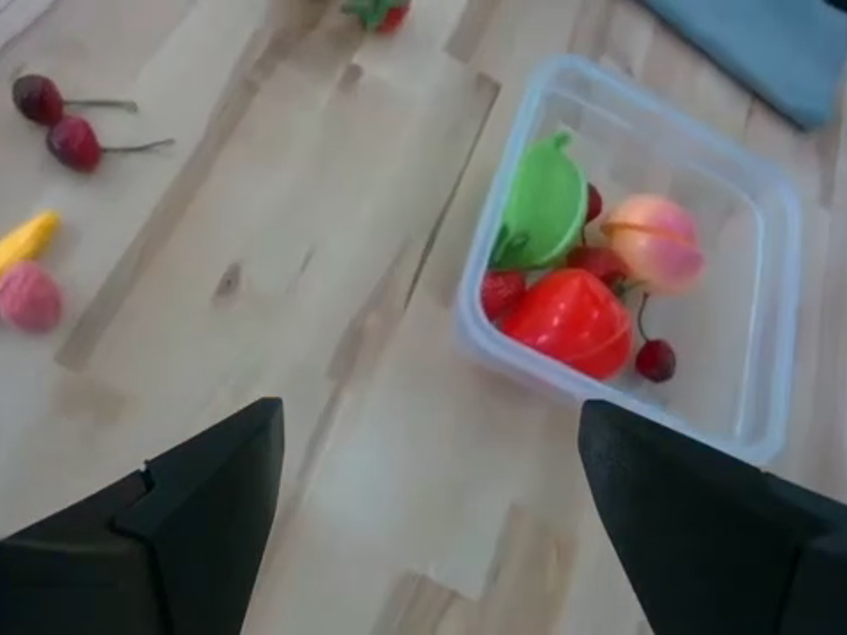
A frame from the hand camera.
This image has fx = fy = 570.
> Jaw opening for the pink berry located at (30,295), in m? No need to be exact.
0.03
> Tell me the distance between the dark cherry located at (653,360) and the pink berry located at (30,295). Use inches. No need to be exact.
12
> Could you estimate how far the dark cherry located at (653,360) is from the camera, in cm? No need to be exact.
31
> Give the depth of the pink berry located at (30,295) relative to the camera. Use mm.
231
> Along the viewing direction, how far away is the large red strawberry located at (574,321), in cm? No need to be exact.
26
